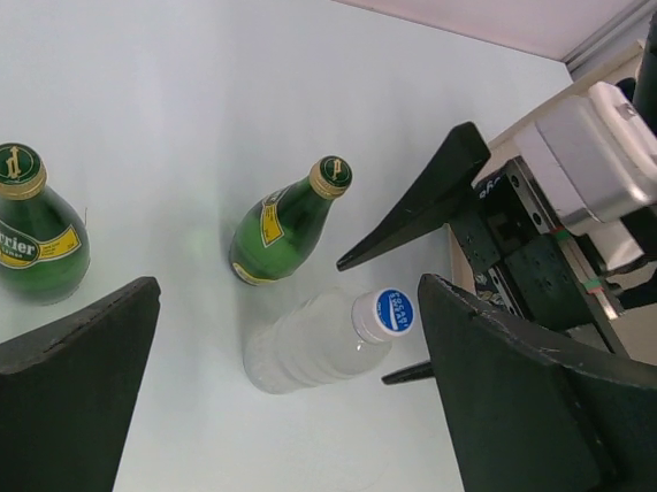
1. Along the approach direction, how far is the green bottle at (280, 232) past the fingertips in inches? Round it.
around 6 inches
